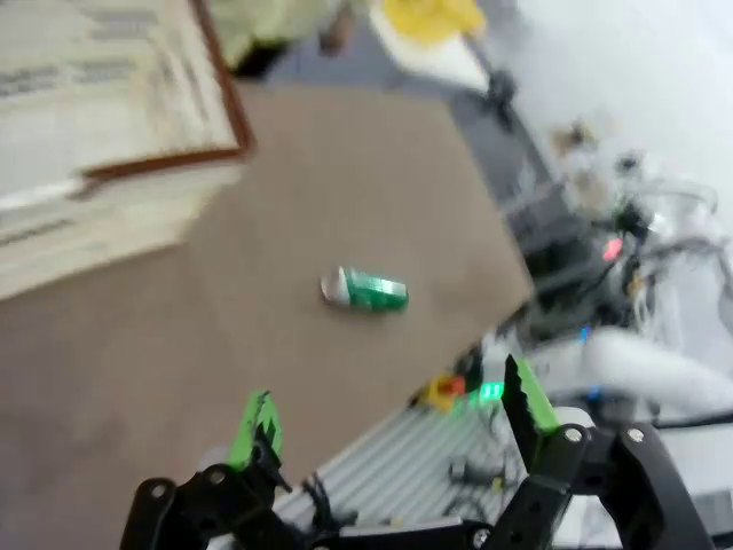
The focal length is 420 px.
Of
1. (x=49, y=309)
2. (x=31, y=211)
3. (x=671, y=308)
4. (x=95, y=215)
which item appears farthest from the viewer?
(x=671, y=308)

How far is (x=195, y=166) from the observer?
0.301 m

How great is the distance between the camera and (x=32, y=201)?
0.209 metres

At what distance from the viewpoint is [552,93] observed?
12.148 ft

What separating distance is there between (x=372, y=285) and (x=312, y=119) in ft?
1.075

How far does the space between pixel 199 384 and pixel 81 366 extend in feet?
0.454

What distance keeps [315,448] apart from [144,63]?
1.807 feet

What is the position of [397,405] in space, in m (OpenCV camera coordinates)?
(0.047, 0.190, 0.618)

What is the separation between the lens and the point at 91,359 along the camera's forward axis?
36.5 cm

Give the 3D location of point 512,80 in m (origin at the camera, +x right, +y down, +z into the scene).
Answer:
(1.476, -2.043, 3.722)

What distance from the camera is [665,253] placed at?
2.744 ft

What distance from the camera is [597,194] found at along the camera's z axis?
246.8 cm

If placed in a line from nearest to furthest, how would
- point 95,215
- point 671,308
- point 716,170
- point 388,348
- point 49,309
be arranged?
point 95,215
point 49,309
point 388,348
point 671,308
point 716,170

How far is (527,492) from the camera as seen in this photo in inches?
2.93

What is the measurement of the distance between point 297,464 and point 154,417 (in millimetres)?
187

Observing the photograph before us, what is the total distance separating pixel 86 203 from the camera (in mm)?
256

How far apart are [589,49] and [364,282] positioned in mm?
4156

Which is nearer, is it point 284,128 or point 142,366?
point 142,366

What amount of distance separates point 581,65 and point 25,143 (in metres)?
4.431

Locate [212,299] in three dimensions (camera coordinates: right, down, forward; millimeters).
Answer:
(-189, 22, 481)

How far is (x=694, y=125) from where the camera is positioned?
2.850m

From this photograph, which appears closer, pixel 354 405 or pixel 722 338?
pixel 354 405

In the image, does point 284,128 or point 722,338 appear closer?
point 284,128
